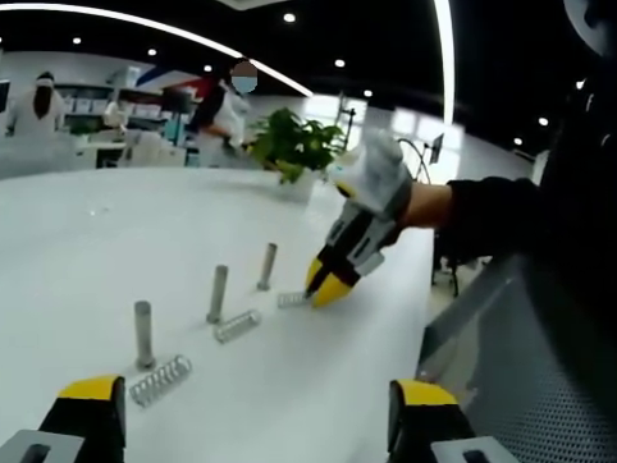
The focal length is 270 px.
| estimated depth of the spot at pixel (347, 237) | 326 mm |
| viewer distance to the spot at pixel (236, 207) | 698 mm |
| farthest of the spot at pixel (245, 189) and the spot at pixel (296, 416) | the spot at pixel (245, 189) |
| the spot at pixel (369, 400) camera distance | 195 mm |
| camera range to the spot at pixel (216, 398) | 158 mm |
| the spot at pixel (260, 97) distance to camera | 5092 mm |
